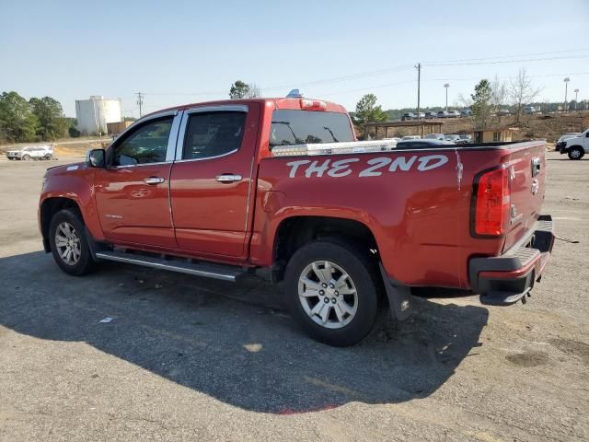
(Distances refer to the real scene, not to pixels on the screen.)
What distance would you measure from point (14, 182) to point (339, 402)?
2196 centimetres

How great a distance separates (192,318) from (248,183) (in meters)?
1.45

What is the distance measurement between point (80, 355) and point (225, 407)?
1.49 meters

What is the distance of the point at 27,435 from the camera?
9.32 feet

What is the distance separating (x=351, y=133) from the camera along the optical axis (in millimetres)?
5621

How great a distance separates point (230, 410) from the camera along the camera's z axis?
10.0 feet

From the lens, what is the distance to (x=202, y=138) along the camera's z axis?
15.3ft

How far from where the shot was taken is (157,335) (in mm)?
4230

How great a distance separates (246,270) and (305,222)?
2.46 ft

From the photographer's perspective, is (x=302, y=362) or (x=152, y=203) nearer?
(x=302, y=362)

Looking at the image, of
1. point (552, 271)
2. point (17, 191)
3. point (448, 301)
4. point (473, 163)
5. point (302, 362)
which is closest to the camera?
point (473, 163)

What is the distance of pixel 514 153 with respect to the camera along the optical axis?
3254 millimetres

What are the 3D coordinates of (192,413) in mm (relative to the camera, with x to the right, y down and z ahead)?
(-632, 1198, 3016)

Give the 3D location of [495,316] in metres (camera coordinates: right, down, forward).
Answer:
(1.86, 0.88, 4.49)

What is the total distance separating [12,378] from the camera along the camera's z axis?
11.6 ft

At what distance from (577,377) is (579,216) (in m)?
7.04

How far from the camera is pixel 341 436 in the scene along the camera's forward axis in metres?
2.76

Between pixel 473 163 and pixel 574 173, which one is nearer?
pixel 473 163

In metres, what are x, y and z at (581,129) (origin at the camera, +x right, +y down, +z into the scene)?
(38.11, -12.17, 64.50)

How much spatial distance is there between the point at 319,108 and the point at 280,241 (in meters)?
1.67

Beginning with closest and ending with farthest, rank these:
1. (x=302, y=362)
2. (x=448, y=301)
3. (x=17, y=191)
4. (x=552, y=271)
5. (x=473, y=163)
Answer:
(x=473, y=163) → (x=302, y=362) → (x=448, y=301) → (x=552, y=271) → (x=17, y=191)

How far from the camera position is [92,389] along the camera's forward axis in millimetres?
3332
